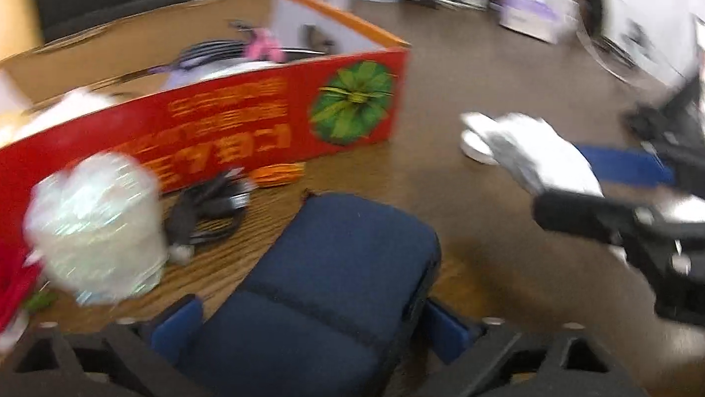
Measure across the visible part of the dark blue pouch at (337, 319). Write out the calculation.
Real size ≈ 6.4 cm
Edges: (253, 267), (401, 360)
Size in pixels = √((401 − 253)² + (360 − 267)²) = 175 px
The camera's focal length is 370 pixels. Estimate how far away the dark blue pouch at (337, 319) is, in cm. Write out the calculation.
Depth = focal length × real size / size in pixels = 370 × 6.4 / 175 = 13.5 cm
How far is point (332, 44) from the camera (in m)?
0.283
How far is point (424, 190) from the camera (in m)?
0.221
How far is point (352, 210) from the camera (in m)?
0.156
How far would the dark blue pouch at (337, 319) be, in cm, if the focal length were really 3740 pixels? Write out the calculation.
Depth = focal length × real size / size in pixels = 3740 × 6.4 / 175 = 136.8 cm
